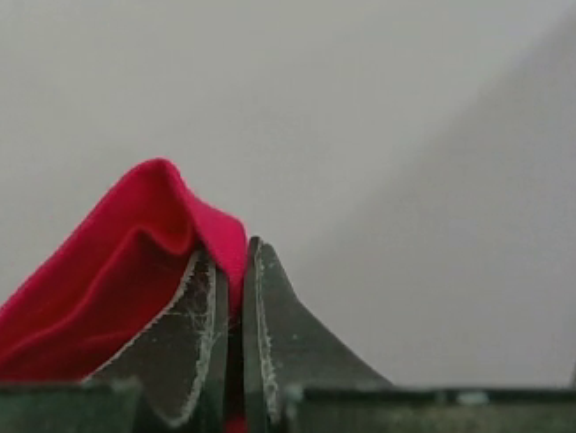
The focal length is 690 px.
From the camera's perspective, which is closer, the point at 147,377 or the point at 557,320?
the point at 147,377

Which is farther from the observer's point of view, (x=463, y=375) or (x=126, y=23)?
(x=463, y=375)

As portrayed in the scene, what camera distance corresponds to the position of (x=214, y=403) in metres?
0.072

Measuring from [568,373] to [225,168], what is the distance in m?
0.444

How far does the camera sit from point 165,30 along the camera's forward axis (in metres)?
0.713

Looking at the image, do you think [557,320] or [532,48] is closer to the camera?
[532,48]

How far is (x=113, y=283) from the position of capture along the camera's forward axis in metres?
0.146

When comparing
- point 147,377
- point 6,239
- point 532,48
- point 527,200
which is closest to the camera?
point 147,377

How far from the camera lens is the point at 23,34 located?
72.6 cm

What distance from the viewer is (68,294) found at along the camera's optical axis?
145 millimetres

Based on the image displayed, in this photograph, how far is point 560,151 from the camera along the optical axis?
2.356 ft

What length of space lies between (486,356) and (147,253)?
0.716 metres

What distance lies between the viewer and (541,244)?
75.3 cm

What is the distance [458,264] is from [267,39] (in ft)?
1.043

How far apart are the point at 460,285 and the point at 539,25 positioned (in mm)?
286

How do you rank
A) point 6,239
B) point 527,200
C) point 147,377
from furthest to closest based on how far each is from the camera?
point 6,239 > point 527,200 > point 147,377

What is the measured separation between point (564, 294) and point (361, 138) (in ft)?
0.911

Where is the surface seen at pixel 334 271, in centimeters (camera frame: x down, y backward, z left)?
(6.0, -78.5, -5.1)

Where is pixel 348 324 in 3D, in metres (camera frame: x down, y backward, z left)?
(0.122, -0.805, -0.068)

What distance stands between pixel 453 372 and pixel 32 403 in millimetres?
820

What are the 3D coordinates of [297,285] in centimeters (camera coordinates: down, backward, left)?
(7.7, -79.5, -1.0)

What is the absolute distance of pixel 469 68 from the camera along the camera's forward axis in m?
0.700

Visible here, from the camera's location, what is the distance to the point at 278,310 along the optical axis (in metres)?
0.105
